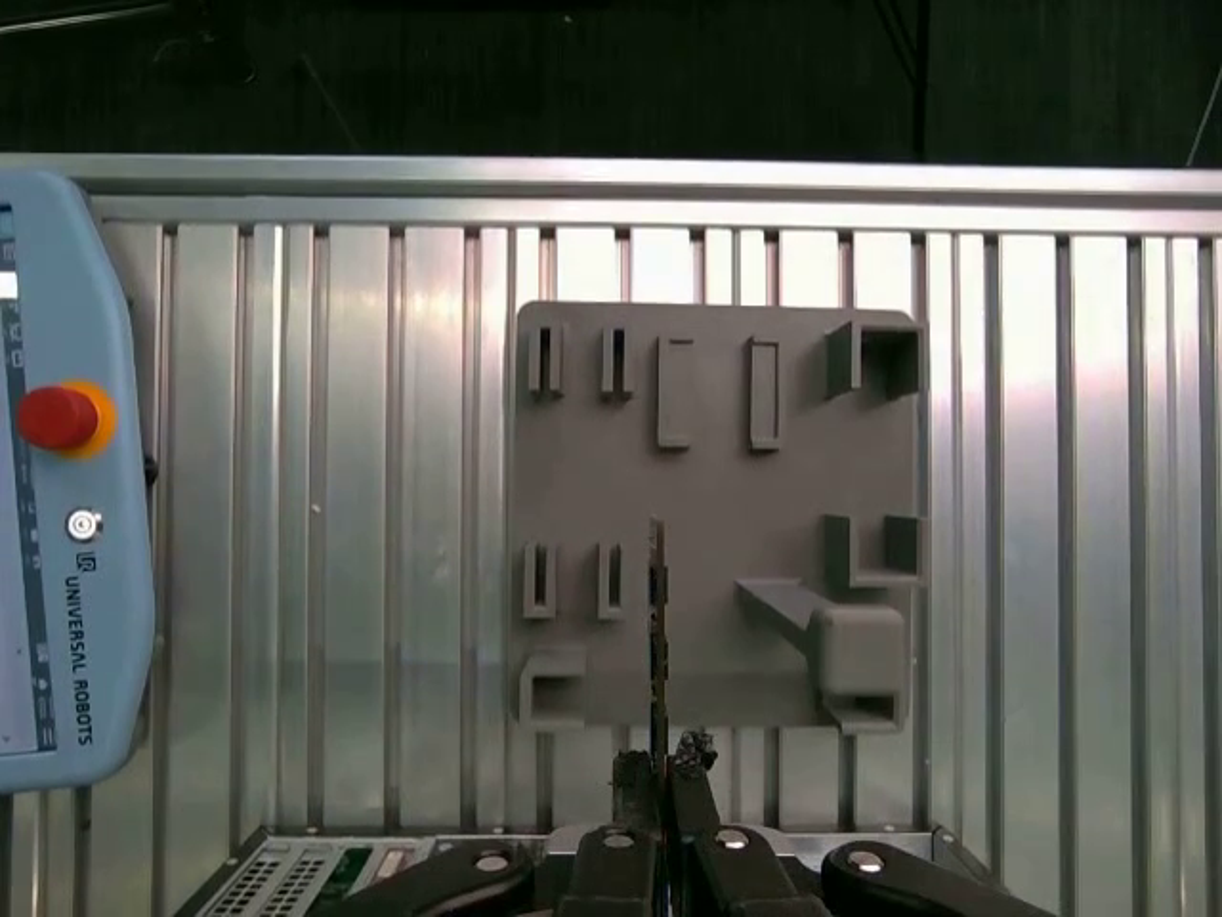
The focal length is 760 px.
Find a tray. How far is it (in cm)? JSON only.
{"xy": [715, 518], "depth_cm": 39.1}
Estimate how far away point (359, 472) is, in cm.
39.3
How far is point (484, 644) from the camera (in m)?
0.392
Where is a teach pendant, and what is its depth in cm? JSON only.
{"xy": [58, 478], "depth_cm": 35.4}
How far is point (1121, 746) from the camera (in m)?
0.398
